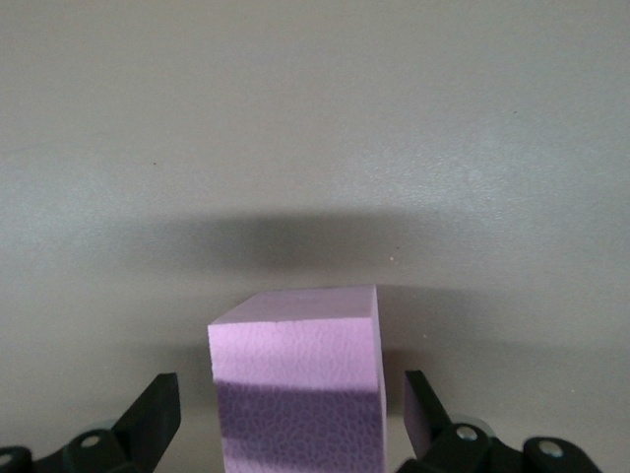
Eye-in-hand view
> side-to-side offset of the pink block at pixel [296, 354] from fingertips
Right: 0.3 centimeters
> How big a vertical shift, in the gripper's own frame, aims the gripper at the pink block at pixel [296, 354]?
Up: 2.1 centimeters
